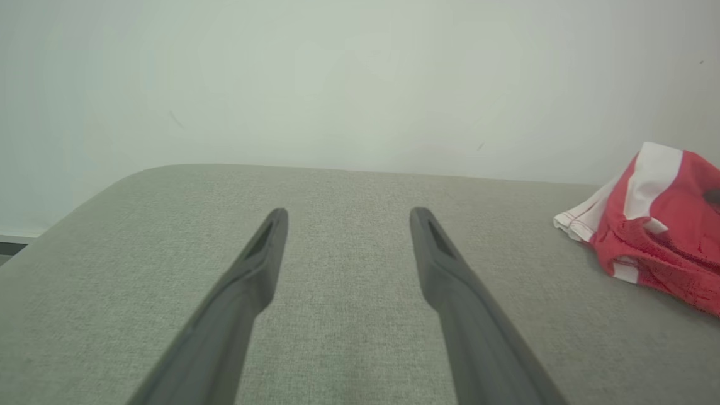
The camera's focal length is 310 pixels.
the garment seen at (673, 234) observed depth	0.270m
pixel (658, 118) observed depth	0.608m
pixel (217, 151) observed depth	0.593m
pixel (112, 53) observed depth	0.501m
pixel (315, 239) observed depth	0.291m
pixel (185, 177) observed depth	0.403m
